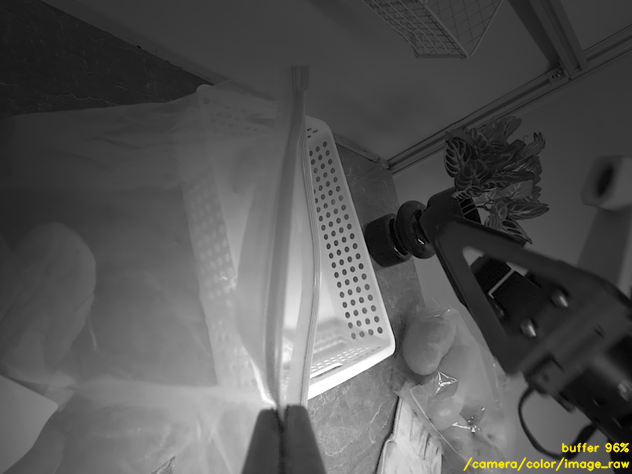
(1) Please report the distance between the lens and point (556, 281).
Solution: Around 0.206 m.
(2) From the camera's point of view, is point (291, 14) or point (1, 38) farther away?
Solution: Point (291, 14).
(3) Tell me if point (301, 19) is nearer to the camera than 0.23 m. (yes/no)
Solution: No.
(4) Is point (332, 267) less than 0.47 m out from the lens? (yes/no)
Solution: No.
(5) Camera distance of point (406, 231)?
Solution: Around 0.691 m.
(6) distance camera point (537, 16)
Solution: Around 0.593 m.
